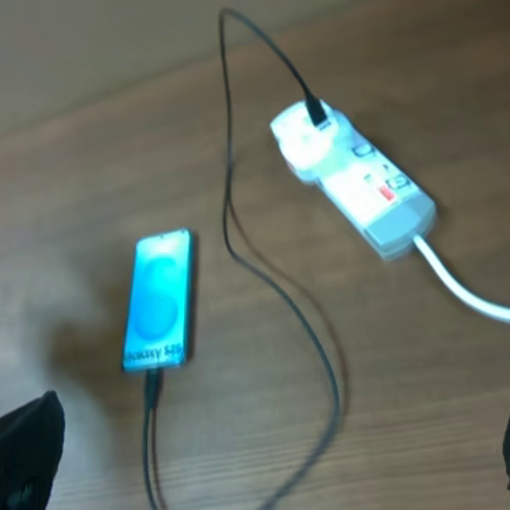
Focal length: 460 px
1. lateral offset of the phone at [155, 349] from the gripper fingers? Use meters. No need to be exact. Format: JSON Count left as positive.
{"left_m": 0.13}
